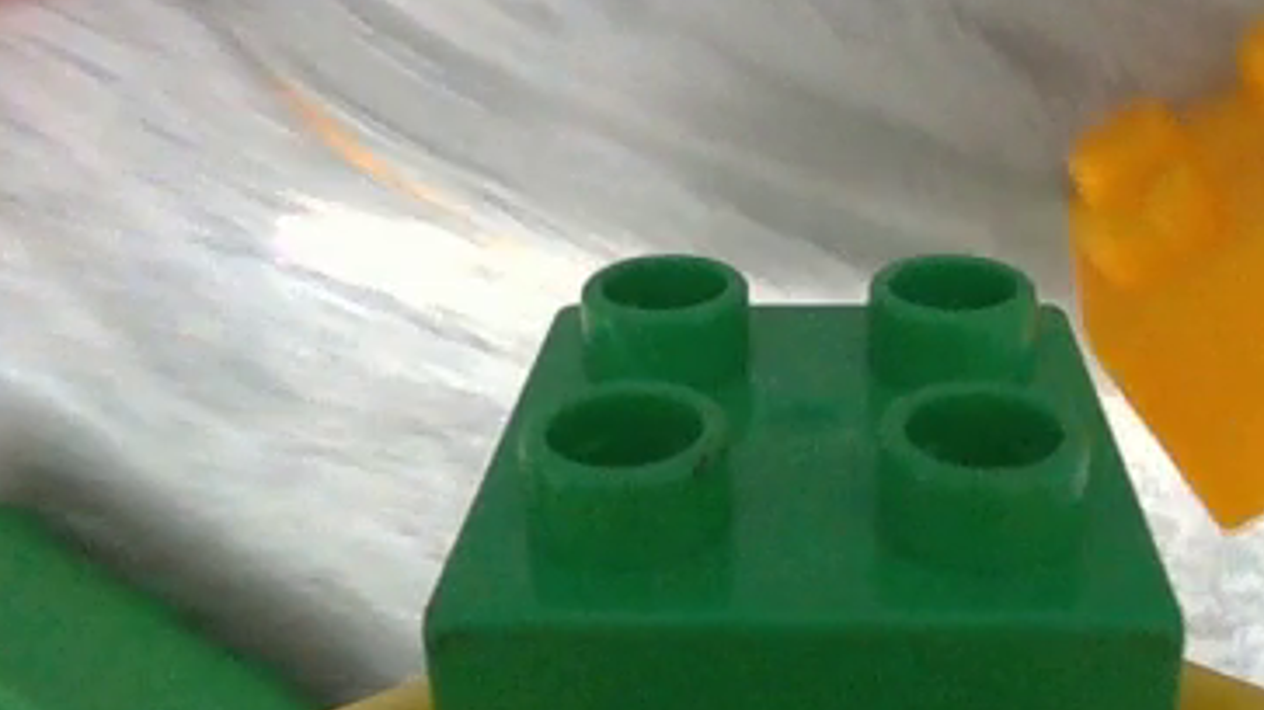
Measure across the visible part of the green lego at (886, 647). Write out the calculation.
Physical span ≈ 3.0 cm
Endpoints: (430, 647), (1182, 647)
Span in the image = 1182 − 430 = 752 px
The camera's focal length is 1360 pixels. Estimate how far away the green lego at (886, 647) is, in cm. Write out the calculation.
Distance from the camera = focal length × physical span ÷ span in the image = 1360 × 3.0 ÷ 752 = 5.4 cm
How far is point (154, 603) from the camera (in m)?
0.151
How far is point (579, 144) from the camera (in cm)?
12.8
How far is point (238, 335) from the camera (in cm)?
14.0
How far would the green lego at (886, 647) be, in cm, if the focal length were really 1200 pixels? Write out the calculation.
Distance from the camera = focal length × physical span ÷ span in the image = 1200 × 3.0 ÷ 752 = 4.8 cm
